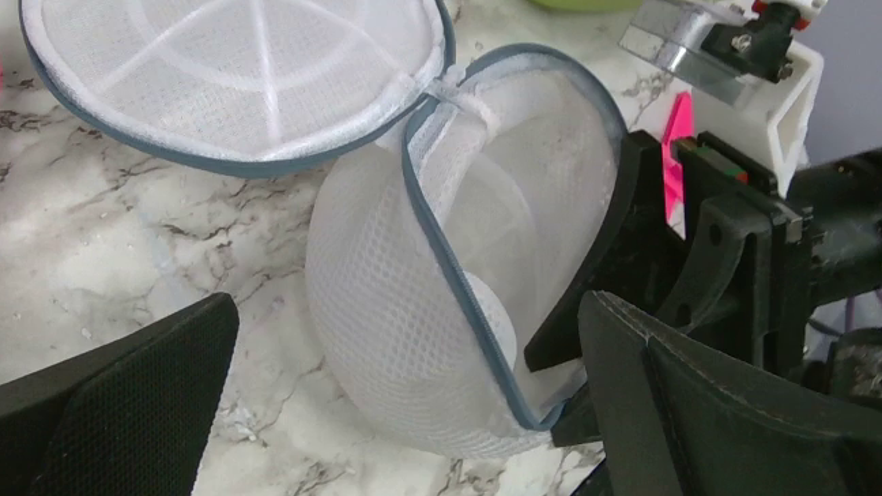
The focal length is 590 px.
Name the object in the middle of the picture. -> A white mesh laundry bag
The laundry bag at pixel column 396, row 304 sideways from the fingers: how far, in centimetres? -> left by 0.6
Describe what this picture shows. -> An open white mesh bag with blue-grey trim sits on a white marble-patterned surface, with black robot gripper parts around it and a bright pink piece at the right.
